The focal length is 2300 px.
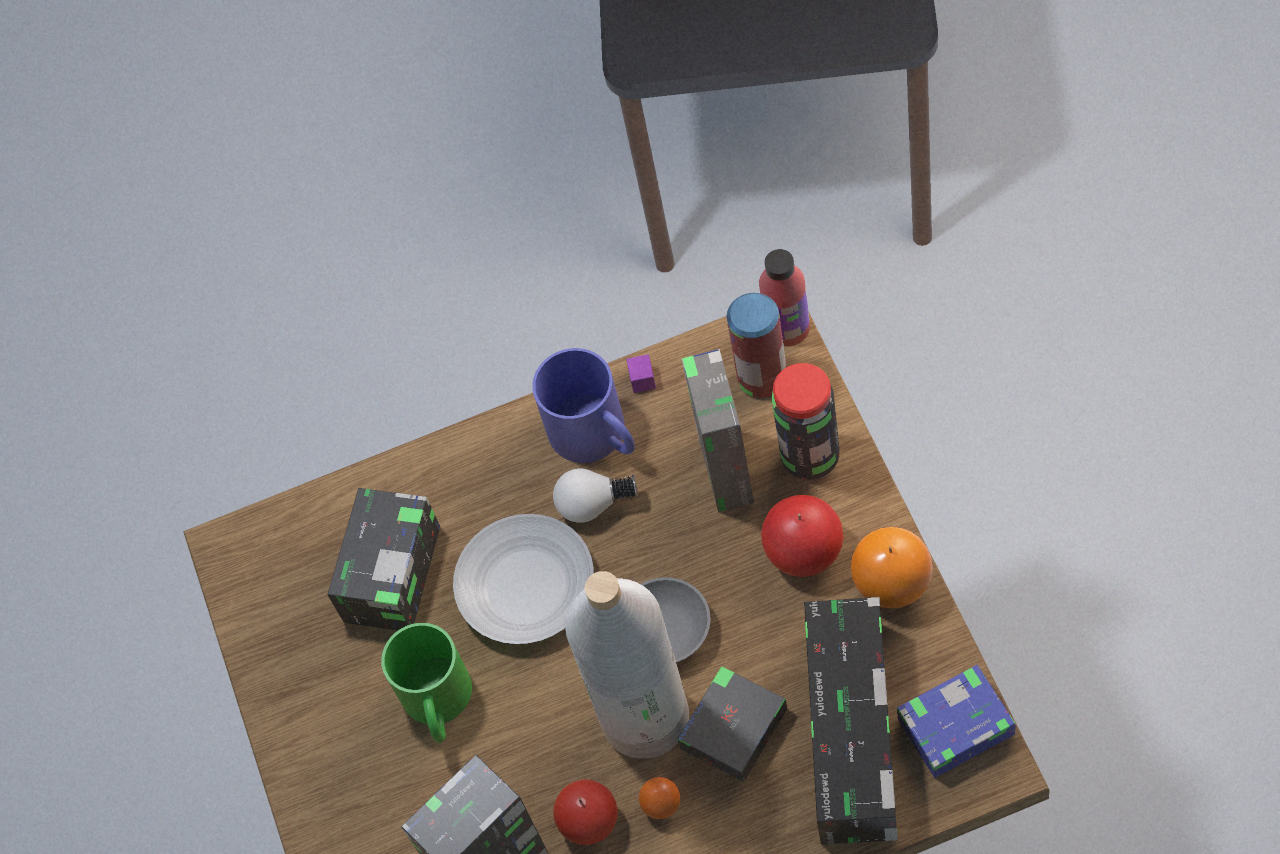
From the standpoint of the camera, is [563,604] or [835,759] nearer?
[835,759]

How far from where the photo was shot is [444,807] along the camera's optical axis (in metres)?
2.074

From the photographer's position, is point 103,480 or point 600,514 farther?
point 103,480

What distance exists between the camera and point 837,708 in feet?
7.162

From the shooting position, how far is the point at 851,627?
222.0cm

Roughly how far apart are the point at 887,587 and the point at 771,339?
0.281 meters

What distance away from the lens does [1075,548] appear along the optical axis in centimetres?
311.6

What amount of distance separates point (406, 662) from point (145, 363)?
1.286 metres

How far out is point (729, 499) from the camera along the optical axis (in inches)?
92.63

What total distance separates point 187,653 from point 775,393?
126.2 cm

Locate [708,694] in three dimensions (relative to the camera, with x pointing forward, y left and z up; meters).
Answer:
(2.249, -0.067, -0.261)

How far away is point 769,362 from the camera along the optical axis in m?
2.364

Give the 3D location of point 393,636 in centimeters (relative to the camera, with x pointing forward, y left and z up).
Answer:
(225.6, 24.1, -20.5)

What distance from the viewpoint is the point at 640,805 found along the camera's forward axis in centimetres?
220.8

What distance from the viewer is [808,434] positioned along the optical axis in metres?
2.284

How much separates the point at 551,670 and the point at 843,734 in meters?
0.317

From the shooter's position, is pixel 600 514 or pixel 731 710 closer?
pixel 731 710
